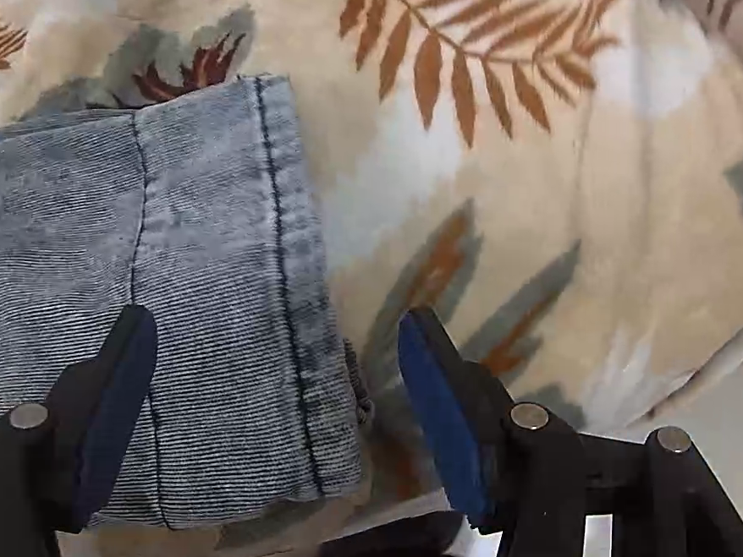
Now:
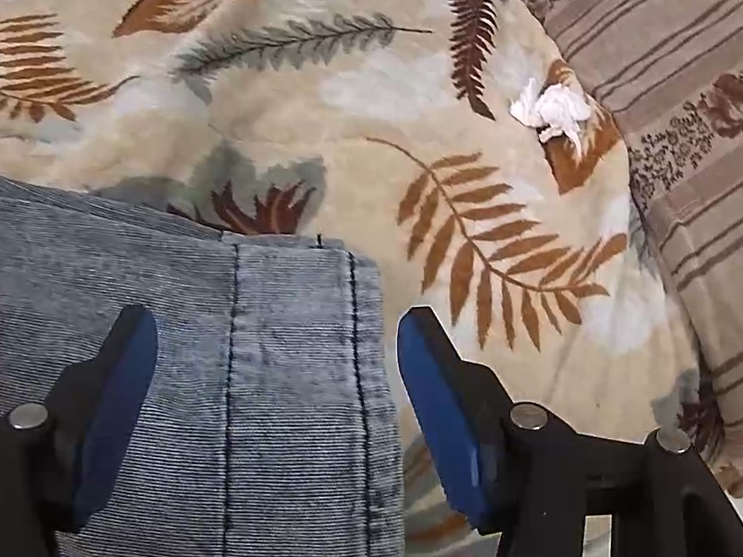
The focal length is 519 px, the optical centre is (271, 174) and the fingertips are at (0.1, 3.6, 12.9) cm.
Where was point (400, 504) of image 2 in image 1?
[341, 361]
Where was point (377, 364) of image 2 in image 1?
[301, 191]
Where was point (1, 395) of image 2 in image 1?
out of view
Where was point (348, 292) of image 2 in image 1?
[257, 118]
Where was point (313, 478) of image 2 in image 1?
[232, 347]
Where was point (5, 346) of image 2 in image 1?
out of view
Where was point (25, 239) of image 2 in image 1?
out of view
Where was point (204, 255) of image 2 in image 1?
[102, 133]
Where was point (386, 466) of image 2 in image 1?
[310, 313]
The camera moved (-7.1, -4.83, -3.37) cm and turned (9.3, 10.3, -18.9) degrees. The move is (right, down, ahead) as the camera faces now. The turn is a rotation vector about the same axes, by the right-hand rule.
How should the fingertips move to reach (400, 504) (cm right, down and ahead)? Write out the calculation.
Same point in image 1: (341, 361)
Lens distortion: too large to triangulate
Depth by eye ~ 15.5 cm
Right of the camera ~ 4.7 cm
Down from the camera ~ 11.9 cm
Offset = (right, down, depth) - fingertips = (4.7, 11.9, 15.5) - (0.1, 3.6, 12.9) = (4.6, 8.3, 2.6) cm
If I closed now, would that point be between the fingertips? no
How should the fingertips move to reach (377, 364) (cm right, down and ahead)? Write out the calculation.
Same point in image 1: (301, 191)
Lens distortion: small
Corrected for the turn = (301, 191) rotated by (-9.3, -10.3, 18.9) degrees = (187, 269)
Disparity in x = 187 - 377 = -190 px
Pixels from centre = 187 - 271 = -84 px
Depth = (focal length * move right - pixels from centre * move ahead) / disparity = (519 * (-7.1) - (-84) * (-3.37)) / (-190) = (-3684.9 - 283.08) / (-190) = -3967.98 / (-190) = 20.9 cm
Right of the camera ~ 4.5 cm
Down from the camera ~ 8.1 cm
Offset = (right, down, depth) - fingertips = (4.5, 8.1, 20.9) - (0.1, 3.6, 12.9) = (4.4, 4.5, 8.0) cm
If I closed now, would that point be between the fingertips? no
